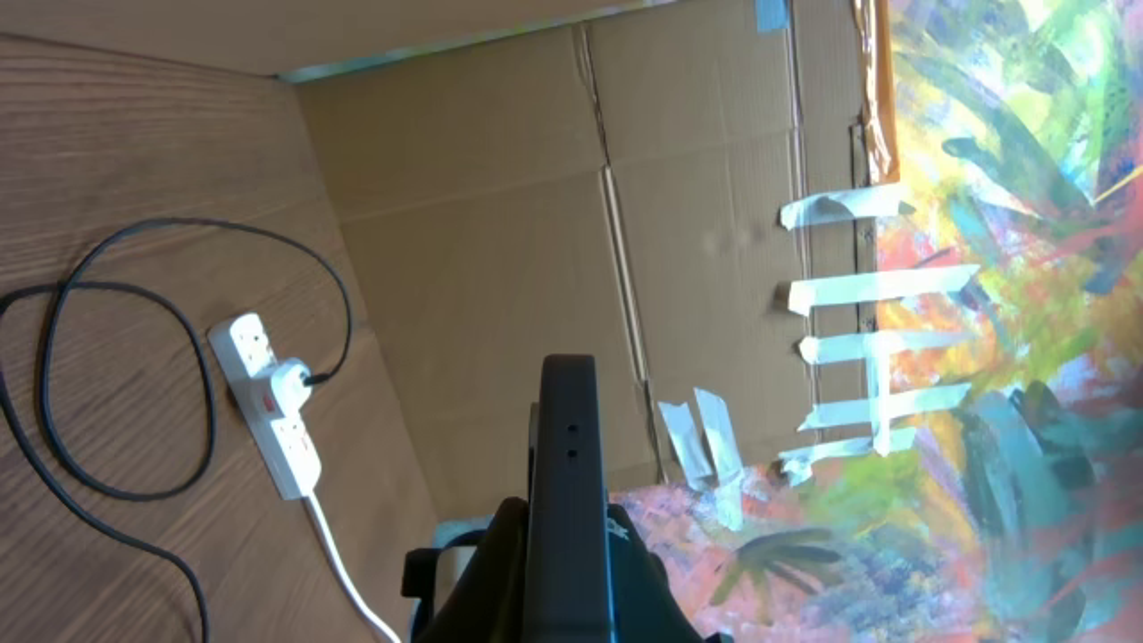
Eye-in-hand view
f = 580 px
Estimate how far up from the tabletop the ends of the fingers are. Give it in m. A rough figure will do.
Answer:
0.36 m
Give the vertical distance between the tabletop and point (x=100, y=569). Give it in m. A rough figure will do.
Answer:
0.00 m
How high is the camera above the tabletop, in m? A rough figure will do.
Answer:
0.37 m
